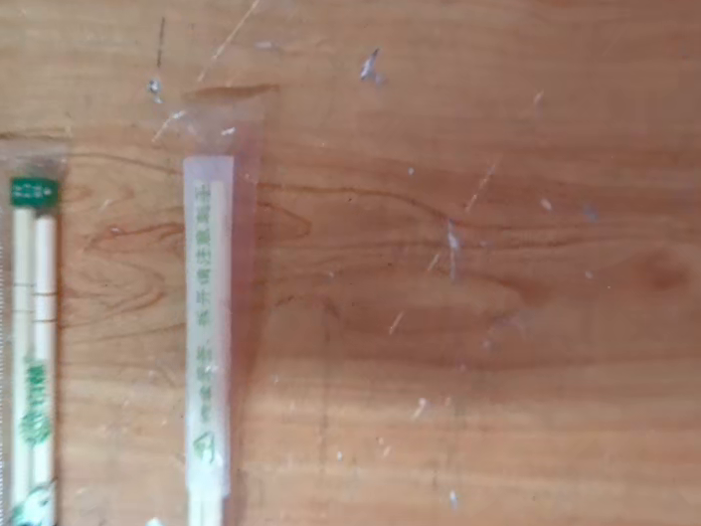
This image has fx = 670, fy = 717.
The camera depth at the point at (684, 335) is 180 millimeters.
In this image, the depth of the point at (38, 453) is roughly 150 millimeters.
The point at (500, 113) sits 177 millimeters from the camera.
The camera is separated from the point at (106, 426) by 158 millimeters.
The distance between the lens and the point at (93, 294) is 160 millimeters.
